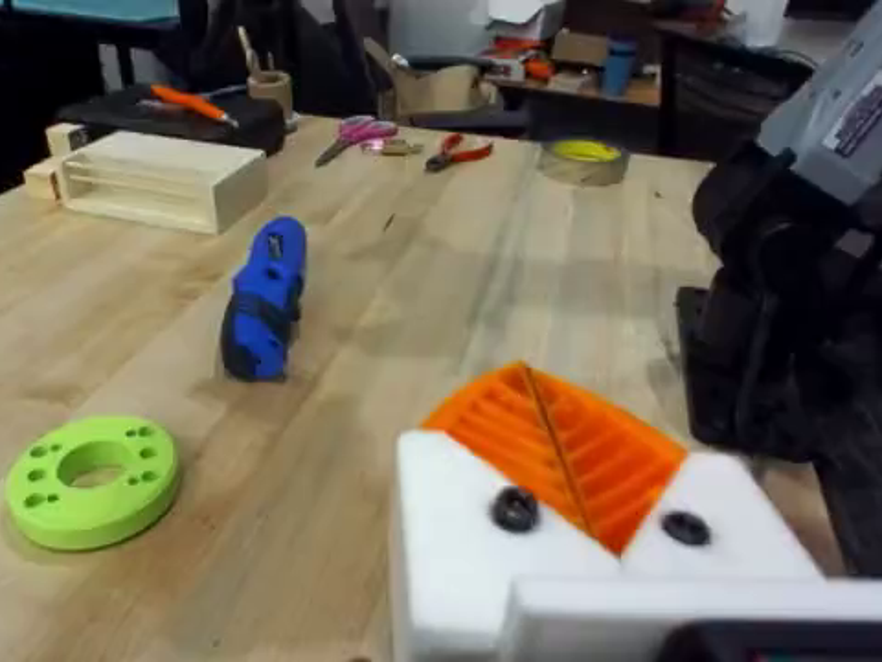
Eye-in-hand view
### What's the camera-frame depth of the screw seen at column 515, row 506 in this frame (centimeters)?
It's roughly 11.3cm from the lens.

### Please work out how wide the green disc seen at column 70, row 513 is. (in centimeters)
Just about 8.8cm.

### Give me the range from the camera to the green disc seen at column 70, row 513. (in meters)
I'd say 0.335m.

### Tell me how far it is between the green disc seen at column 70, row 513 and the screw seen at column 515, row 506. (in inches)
Looks like 11.4in.

